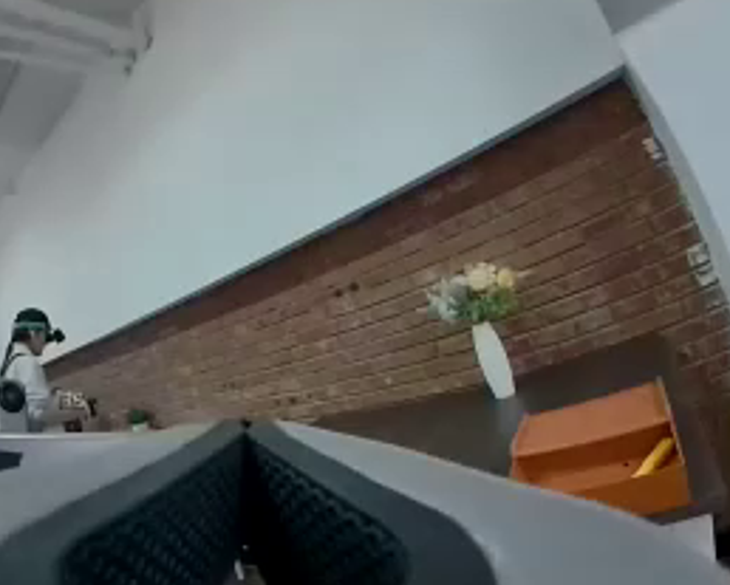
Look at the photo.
Which is further off, pixel (253, 252) or pixel (493, 247)?
pixel (253, 252)
Using depth, how far is pixel (128, 241) from pixel (499, 207)? Use millimeters. Just the number.
1170
Give the depth of pixel (247, 204) relative to the camera. Use millimeters. Just the number.
1106
Between pixel (383, 1) and pixel (128, 241), which is nearer the lens?
pixel (383, 1)
what is distance of pixel (555, 337) to the camera
Use millimeters. Just the number.
894
